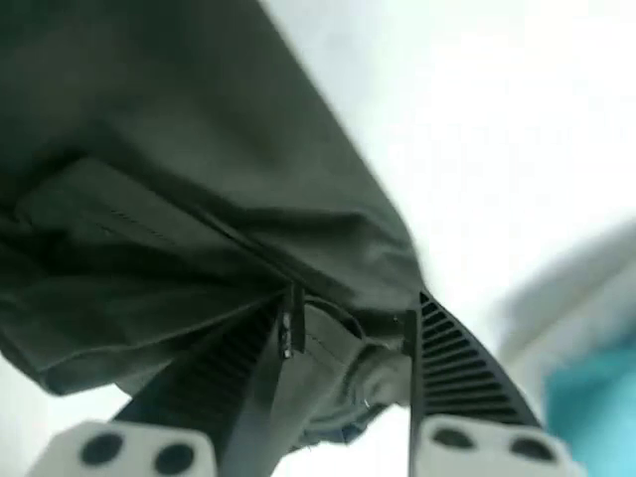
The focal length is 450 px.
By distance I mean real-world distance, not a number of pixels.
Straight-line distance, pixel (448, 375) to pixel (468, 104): 0.106 m.
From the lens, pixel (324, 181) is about 0.163 m away.
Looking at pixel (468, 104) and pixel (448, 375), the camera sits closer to pixel (448, 375).
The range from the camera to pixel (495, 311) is 0.193 m.
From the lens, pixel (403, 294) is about 0.175 m away.
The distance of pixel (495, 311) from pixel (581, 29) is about 0.112 m.
